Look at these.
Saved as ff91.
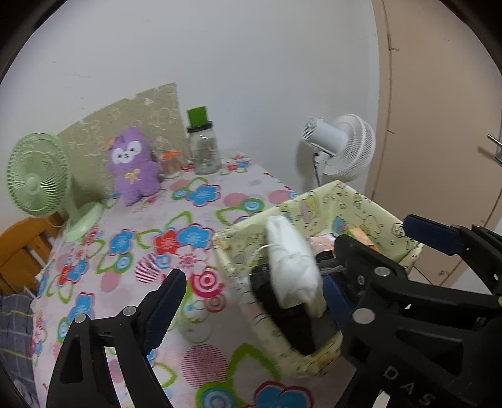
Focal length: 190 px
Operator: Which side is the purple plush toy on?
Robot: left
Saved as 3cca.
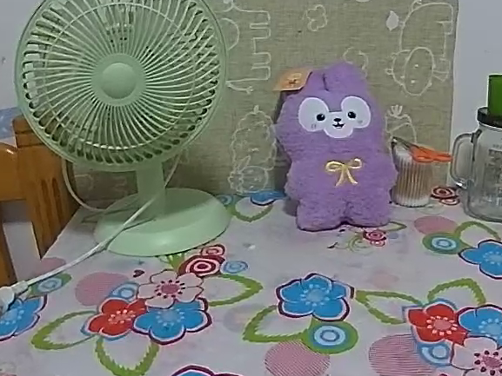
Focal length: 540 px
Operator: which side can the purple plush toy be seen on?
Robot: right
